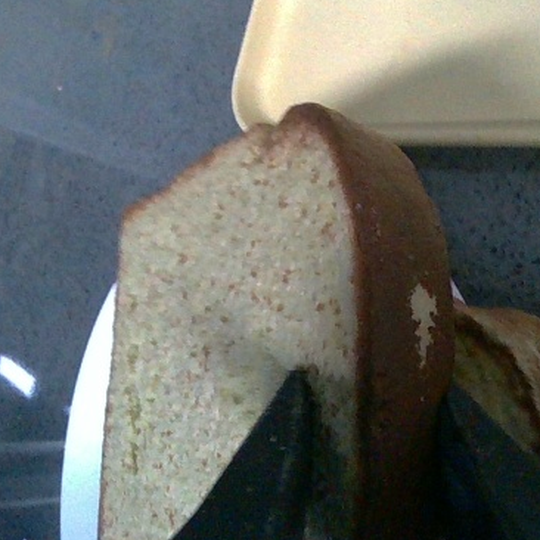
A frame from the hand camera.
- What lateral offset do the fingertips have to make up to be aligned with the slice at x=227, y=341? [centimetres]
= left: 2.6
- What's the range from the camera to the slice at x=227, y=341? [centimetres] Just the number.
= 11.3
